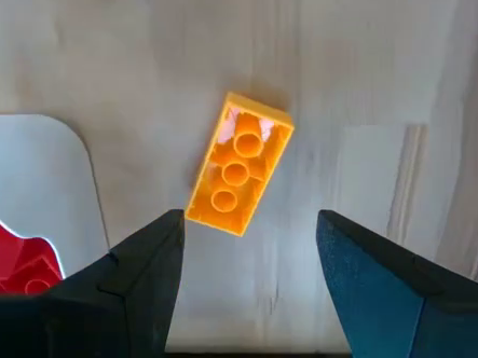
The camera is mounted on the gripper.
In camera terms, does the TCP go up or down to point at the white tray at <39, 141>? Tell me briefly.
Head up to aim at the white tray at <39, 141>.
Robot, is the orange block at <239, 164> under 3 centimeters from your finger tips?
Nope
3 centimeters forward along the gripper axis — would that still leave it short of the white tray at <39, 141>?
Yep
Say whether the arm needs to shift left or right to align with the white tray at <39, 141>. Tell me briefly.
It's left for the white tray at <39, 141>.
